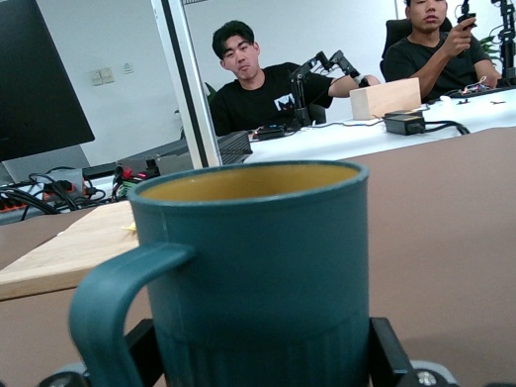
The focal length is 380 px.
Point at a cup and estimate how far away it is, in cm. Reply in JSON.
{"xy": [249, 257], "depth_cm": 9.4}
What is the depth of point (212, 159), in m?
0.59
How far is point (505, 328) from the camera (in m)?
0.18
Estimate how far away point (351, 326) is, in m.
0.11
